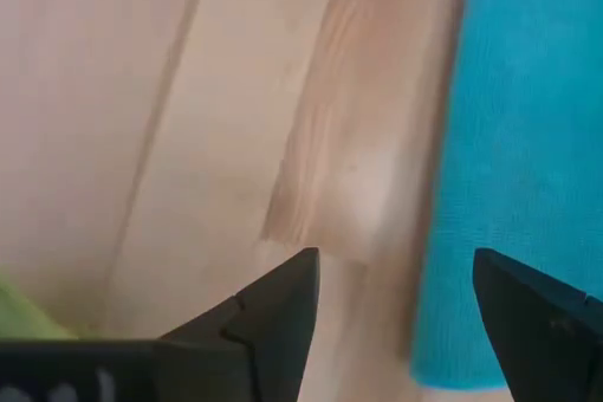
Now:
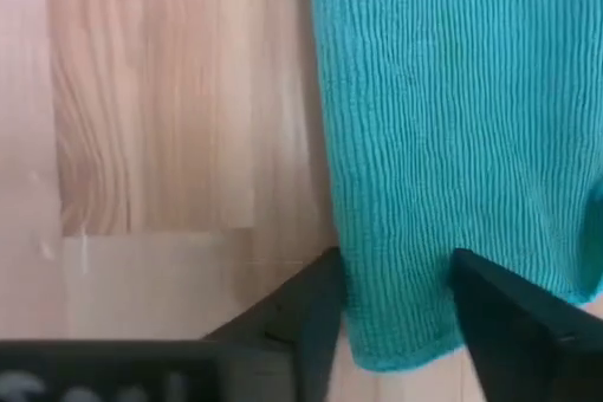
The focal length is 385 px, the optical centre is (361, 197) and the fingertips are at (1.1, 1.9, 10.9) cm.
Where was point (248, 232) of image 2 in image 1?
[364, 266]
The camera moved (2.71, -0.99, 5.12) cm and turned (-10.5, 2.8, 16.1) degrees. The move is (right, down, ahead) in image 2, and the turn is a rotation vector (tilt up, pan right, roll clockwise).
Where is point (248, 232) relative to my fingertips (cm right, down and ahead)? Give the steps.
In image 1: (364, 266)
Lens distortion: small
Without the rotation = (364, 266) rotated by (10.5, -2.8, -16.1) degrees = (354, 195)
Disparity in x = 354 - 248 = 106 px
Pixels from centre = 354 - 361 = -7 px
Depth = (focal length * move right - pixels from centre * move ahead) / disparity = (385 * 2.71 - (-7) * 5.12) / 106 = (1043.35 - (-35.84)) / 106 = 1079.19 / 106 = 10.2 cm
Right of the camera = (x - centre x) * depth / focal length = (248 - 361) * 10.2 / 385 = -3.0 cm
Down from the camera = (y - centre y) * depth / focal length = (232 - 197) * 10.2 / 385 = 0.9 cm
From the fingertips = (right, down, depth) - fingertips = (-3.0, 0.9, 10.2) - (1.1, 1.9, 10.9) = (-4.1, -1.0, -0.7) cm
Is that point where the fingertips would close? maybe
